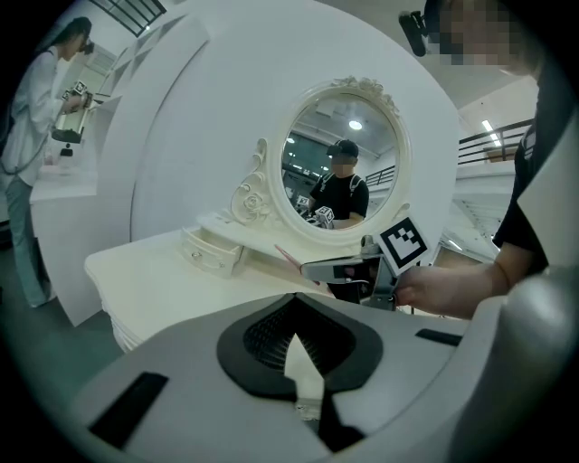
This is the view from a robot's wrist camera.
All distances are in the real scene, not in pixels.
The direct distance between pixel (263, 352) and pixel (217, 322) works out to 32 mm.
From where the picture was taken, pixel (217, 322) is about 62 mm away.
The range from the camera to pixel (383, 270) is 154 mm.
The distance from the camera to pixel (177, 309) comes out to 186 mm.
